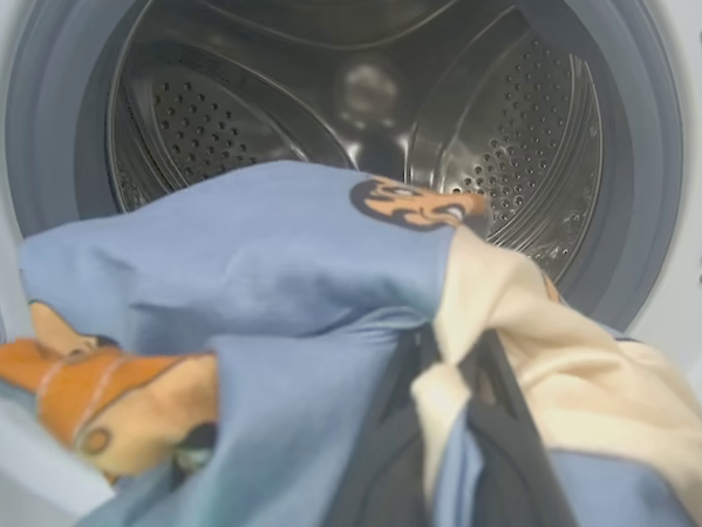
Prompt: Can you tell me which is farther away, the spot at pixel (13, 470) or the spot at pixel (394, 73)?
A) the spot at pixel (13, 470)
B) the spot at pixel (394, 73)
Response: B

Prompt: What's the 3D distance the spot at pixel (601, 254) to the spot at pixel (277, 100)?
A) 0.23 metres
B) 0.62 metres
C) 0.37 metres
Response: C

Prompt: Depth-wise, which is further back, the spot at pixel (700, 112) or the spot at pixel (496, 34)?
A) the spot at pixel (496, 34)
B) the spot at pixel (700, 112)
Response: A

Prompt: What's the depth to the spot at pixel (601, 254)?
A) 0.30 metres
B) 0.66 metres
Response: A

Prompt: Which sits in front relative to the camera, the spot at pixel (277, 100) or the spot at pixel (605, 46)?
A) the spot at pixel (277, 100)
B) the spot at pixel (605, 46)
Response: B

